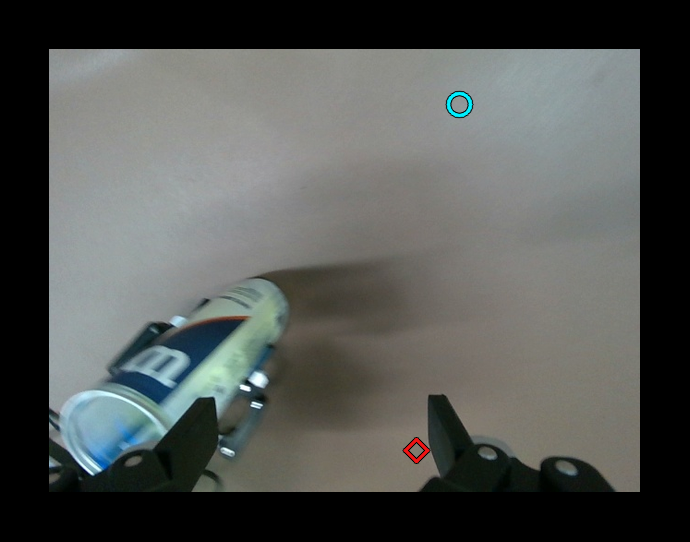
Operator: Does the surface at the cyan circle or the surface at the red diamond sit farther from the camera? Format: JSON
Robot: {"result": "surface at the red diamond"}
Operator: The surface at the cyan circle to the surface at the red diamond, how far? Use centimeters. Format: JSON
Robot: {"result_cm": 37.7}
